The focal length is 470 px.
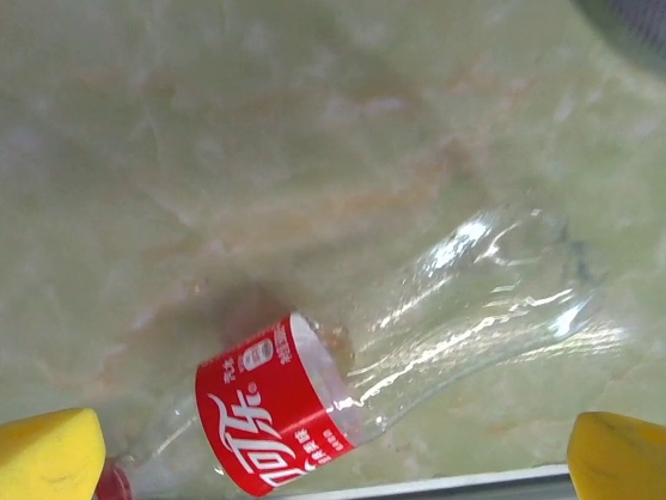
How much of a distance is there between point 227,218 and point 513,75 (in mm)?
145

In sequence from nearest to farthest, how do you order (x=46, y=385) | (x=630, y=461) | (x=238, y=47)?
(x=630, y=461) → (x=238, y=47) → (x=46, y=385)

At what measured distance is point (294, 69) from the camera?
0.690ft

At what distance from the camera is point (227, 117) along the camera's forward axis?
8.38 inches

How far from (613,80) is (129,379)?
0.885 feet

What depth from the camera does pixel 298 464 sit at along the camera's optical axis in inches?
7.04

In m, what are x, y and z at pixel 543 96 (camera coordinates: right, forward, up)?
(0.096, 0.214, 0.070)

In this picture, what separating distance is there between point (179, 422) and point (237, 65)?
6.48 inches

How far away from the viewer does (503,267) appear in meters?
0.23

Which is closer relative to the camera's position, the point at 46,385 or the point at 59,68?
the point at 59,68

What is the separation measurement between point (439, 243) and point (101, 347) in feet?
0.57

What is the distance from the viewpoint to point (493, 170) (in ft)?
0.72

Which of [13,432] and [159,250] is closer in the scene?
[13,432]

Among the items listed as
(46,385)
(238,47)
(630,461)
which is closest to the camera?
(630,461)

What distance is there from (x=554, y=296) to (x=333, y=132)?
5.14 inches

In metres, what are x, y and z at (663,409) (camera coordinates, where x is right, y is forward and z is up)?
(0.170, 0.239, -0.082)

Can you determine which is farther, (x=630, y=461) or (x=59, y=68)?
(x=59, y=68)

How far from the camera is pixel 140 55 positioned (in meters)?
0.21

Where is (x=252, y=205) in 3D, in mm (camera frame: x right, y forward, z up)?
(-37, 219, 21)

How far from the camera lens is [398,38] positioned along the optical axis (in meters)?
0.21

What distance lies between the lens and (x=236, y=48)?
0.21 metres

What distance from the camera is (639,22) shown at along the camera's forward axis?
20.5cm

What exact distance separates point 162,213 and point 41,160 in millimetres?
60
